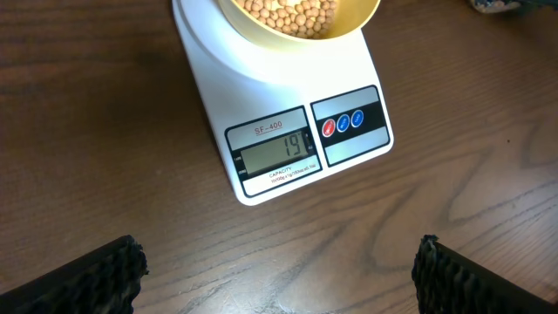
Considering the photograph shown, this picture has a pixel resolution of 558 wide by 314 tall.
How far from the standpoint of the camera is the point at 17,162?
0.618 feet

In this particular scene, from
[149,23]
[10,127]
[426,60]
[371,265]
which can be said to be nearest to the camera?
[10,127]

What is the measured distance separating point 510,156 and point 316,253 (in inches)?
10.14

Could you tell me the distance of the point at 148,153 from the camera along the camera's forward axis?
0.696 feet

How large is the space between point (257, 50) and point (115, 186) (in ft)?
0.465

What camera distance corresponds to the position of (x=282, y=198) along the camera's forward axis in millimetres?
239

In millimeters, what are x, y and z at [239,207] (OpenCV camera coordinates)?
(-34, 40, 228)

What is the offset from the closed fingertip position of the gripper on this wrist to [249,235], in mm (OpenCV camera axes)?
(-24, 29, 132)

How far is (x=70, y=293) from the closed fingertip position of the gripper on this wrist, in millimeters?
57

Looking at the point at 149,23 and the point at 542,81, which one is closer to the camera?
the point at 149,23

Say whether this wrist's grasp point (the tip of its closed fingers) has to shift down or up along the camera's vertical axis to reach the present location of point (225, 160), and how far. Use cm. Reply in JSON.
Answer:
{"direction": "up", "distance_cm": 3.2}

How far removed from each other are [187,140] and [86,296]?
6.32 inches

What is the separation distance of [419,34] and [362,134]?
145 mm

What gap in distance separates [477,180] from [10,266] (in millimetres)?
407

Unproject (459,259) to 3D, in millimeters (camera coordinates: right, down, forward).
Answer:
(48, 27, 75)

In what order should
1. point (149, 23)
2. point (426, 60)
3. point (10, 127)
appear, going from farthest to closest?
point (426, 60) > point (149, 23) > point (10, 127)

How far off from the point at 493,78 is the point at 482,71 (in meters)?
0.018

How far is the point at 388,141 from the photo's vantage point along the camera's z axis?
255mm

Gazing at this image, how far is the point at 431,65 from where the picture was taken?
299 mm

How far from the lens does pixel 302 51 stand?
192 mm

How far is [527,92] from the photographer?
33.8 cm

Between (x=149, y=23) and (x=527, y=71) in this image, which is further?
(x=527, y=71)

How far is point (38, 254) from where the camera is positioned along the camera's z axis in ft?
0.612

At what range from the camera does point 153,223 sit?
0.208 m

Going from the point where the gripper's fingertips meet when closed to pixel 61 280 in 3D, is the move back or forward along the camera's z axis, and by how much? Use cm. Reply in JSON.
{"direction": "back", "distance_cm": 2.7}

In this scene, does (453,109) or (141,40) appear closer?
(141,40)

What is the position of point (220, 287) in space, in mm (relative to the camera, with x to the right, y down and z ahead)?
(-47, 100, 218)
